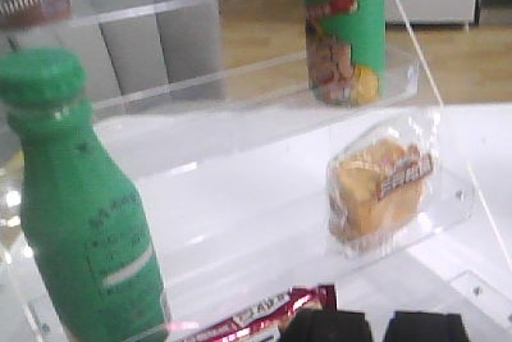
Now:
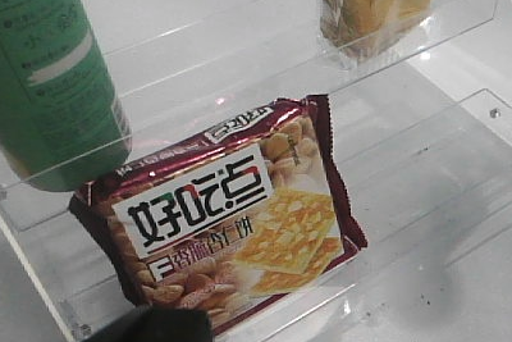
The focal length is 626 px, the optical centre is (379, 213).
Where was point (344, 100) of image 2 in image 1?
[349, 279]
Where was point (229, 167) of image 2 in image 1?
out of view
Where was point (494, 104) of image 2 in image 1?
[477, 283]
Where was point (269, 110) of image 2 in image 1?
[287, 298]
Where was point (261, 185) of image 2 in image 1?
out of view
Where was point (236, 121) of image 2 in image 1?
[259, 306]
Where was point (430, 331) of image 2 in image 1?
out of view
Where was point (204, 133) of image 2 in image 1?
[233, 318]
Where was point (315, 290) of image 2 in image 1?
out of view
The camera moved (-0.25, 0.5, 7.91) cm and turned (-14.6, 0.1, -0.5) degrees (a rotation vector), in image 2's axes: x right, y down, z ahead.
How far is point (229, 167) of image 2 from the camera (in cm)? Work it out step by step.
Same point in image 1: out of view, so can't triangulate
Estimated depth ~ 33.1 cm
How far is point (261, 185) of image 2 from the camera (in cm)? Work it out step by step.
Same point in image 1: out of view, so can't triangulate
Estimated depth ~ 34.8 cm
